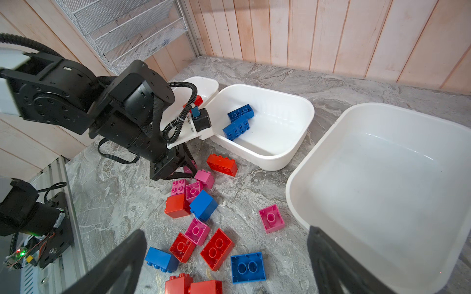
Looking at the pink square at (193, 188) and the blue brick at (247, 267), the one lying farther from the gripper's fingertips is the pink square.
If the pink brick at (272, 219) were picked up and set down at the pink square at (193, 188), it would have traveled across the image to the left.
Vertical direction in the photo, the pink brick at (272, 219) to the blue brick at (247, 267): down.
